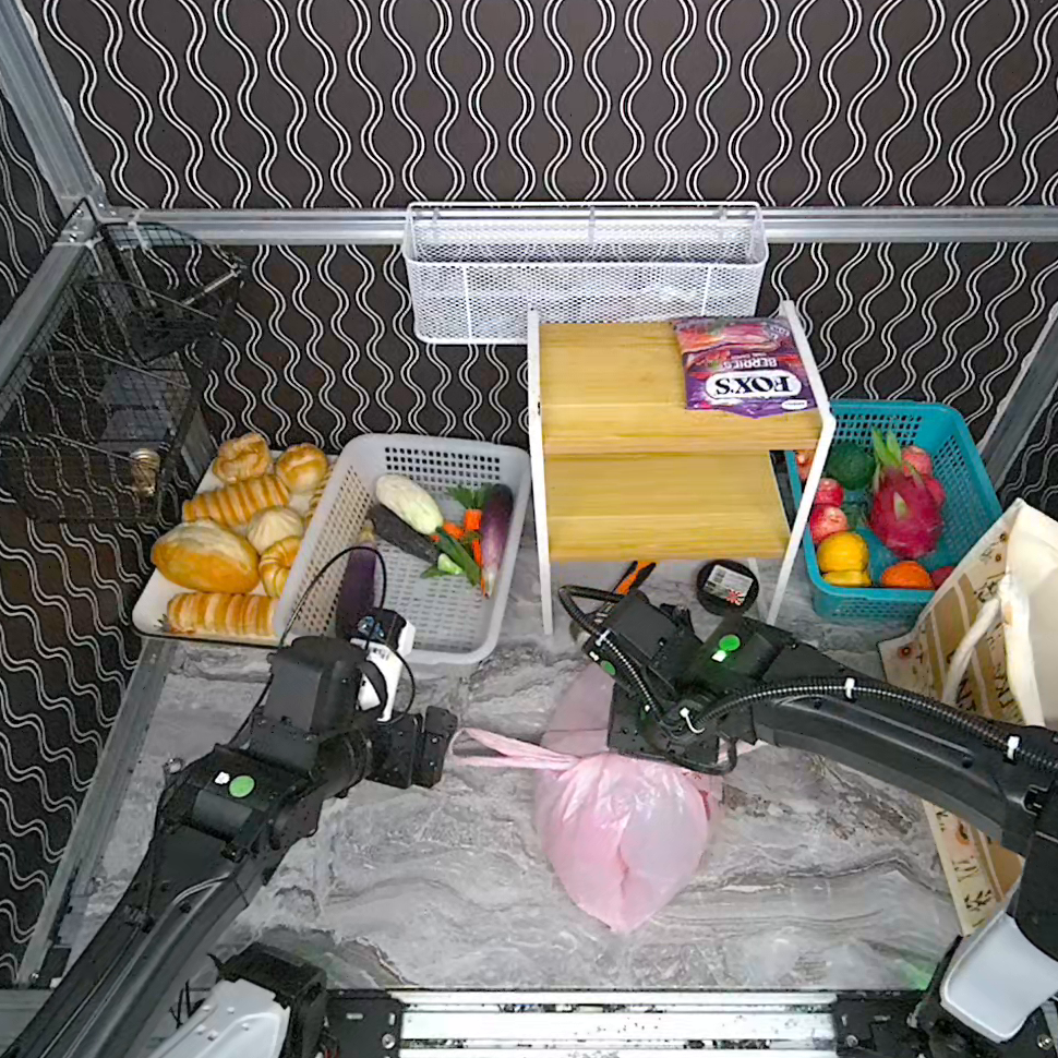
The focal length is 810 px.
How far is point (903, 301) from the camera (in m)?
1.06
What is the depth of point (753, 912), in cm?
84.0
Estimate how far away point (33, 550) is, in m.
0.86
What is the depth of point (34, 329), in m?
0.81
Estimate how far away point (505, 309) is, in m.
0.90
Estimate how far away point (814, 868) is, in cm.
86.3
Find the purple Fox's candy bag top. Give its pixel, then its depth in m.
(753, 369), 0.817 m
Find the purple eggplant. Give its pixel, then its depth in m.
(496, 520), 1.077 m
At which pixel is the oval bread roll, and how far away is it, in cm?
(195, 555), 105.6 cm
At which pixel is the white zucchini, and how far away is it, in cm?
(407, 500), 109.3 cm
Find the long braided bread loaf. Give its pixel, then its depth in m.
(218, 615), 1.032 m
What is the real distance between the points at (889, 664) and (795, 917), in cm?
34.0
